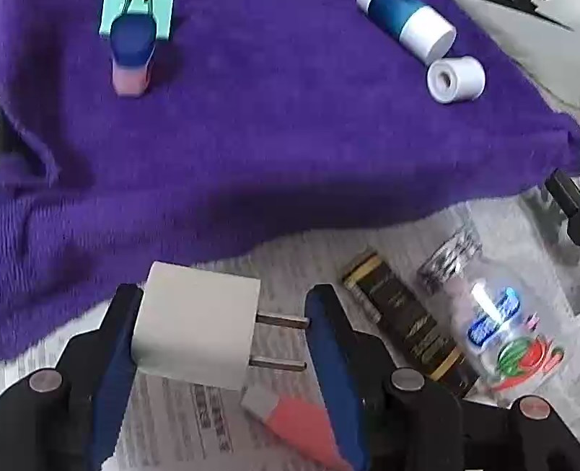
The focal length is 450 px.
depth of pixel (401,260): 209 mm.
estimated depth of pixel (251,275): 181 mm.
pixel (32,397) to pixel (76,393) dist: 9 mm.
viewer distance to pixel (459,215): 236 mm.
